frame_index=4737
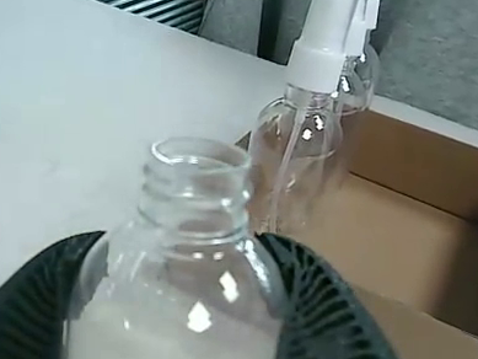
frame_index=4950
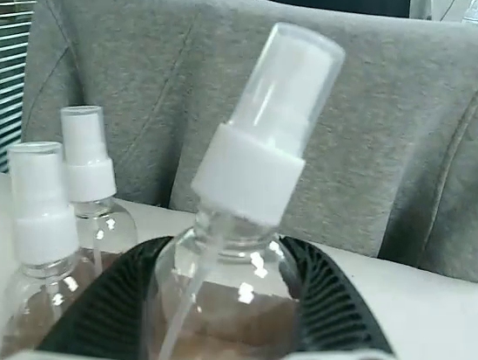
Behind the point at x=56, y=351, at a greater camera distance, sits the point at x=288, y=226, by 10.3 inches.
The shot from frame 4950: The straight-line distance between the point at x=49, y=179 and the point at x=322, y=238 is 9.7 inches.
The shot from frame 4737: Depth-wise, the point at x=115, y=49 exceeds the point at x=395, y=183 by 4.4 inches.
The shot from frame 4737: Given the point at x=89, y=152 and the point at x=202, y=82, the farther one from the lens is the point at x=202, y=82.
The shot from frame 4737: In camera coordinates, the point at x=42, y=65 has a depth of 17.1 inches.
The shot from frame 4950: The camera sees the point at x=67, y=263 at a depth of 6.1 inches.
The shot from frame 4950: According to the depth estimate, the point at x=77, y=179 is 6.9 inches from the camera.
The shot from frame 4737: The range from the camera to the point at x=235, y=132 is 15.6 inches.
